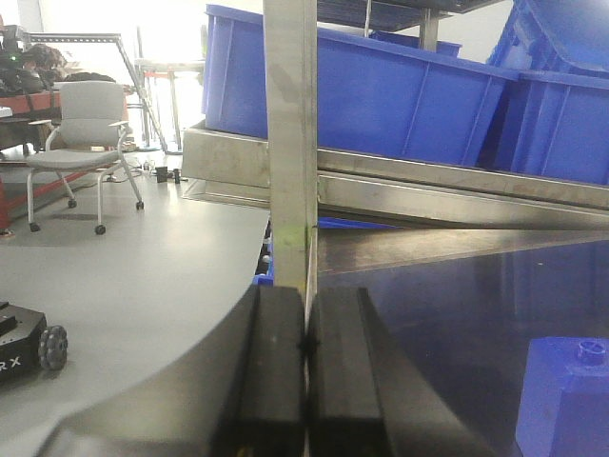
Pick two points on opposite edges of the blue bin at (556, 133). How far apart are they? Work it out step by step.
True size ~ 14.3 cm
Edges: (550, 176), (565, 73)
Size in the image = sqrt((565 - 550)**2 + (176 - 73)**2) = 104 px
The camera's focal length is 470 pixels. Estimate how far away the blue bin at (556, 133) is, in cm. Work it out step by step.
Depth = focal length * true size / size in the image = 470 * 14.3 / 104 = 64.6 cm
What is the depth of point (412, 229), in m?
0.626
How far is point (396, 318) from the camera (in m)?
0.416
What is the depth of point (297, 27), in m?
0.552
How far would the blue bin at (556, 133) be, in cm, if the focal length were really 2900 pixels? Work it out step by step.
Depth = focal length * true size / size in the image = 2900 * 14.3 / 104 = 398.8 cm
